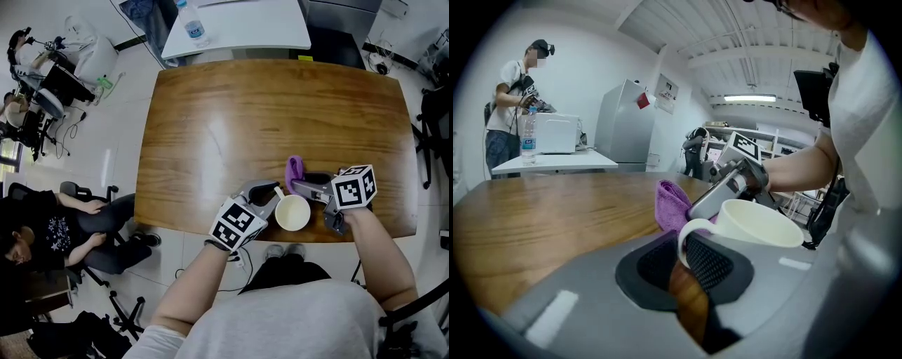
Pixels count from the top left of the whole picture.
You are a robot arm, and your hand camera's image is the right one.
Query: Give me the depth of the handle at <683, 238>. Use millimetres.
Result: 98 millimetres.
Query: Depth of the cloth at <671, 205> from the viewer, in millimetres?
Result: 137 millimetres.
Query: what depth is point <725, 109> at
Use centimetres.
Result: 331.4 centimetres.
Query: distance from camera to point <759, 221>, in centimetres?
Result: 11.2 centimetres.
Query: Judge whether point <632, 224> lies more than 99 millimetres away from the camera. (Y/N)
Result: Y.
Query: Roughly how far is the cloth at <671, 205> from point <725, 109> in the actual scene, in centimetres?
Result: 445.3 centimetres.
